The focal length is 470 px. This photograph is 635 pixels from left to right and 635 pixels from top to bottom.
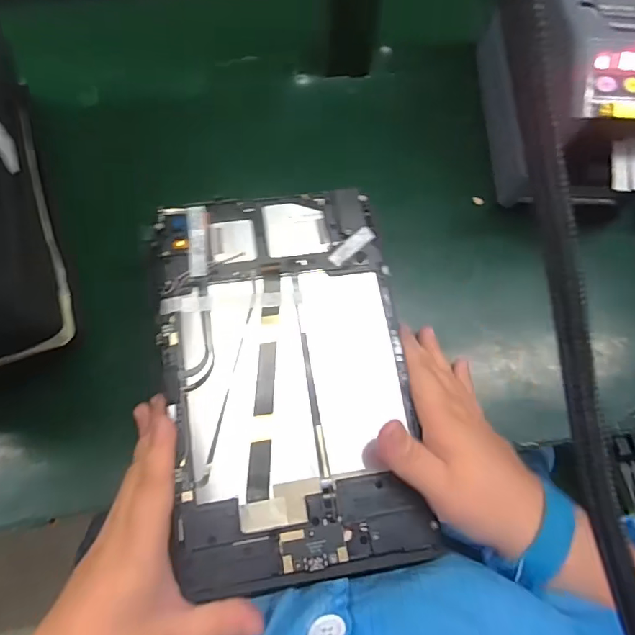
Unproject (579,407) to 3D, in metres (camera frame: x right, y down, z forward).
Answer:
(0.187, 0.064, 0.339)

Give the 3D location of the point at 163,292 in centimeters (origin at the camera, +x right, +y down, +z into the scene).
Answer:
(-9.9, -1.6, 30.4)

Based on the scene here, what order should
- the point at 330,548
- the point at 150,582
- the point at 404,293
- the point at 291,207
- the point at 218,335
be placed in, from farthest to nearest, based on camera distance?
1. the point at 404,293
2. the point at 291,207
3. the point at 218,335
4. the point at 330,548
5. the point at 150,582

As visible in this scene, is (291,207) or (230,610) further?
(291,207)

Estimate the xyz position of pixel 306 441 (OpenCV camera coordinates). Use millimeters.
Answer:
(-7, 74, 284)

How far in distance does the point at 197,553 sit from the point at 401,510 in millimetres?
116

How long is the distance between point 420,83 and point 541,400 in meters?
0.303

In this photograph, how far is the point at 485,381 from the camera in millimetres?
347

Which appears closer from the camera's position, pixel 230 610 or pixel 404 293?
pixel 230 610

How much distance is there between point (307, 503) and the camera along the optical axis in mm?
270

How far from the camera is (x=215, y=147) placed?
0.490m

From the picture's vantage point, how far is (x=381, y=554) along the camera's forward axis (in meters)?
0.265

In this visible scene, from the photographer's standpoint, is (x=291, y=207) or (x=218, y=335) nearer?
(x=218, y=335)

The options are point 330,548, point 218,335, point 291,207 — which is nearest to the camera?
point 330,548

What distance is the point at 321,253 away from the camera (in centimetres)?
32.2

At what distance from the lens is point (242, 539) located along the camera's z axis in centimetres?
26.2

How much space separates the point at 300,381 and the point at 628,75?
0.269 meters

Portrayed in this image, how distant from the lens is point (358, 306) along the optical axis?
0.315 meters

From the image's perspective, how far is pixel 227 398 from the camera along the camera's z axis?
0.944ft

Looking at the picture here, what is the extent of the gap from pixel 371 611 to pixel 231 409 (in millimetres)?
131

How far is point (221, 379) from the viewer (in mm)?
291

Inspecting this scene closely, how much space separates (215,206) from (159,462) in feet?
0.559

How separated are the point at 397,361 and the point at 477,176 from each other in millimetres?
200
